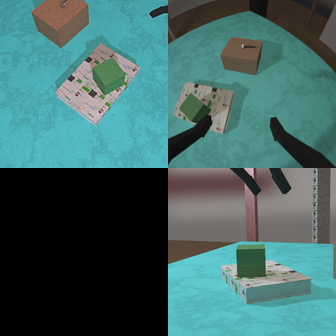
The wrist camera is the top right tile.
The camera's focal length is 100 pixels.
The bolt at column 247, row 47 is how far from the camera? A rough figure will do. Around 299 millimetres.
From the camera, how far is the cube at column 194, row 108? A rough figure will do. Around 204 millimetres.
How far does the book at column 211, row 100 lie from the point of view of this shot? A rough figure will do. Around 272 millimetres.
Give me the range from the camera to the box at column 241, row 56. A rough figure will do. Around 289 millimetres.
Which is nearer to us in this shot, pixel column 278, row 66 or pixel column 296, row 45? Pixel column 278, row 66.
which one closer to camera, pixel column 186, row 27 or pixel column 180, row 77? Pixel column 180, row 77.
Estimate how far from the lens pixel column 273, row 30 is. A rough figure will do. Around 503 millimetres.
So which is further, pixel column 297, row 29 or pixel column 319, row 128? Pixel column 297, row 29.
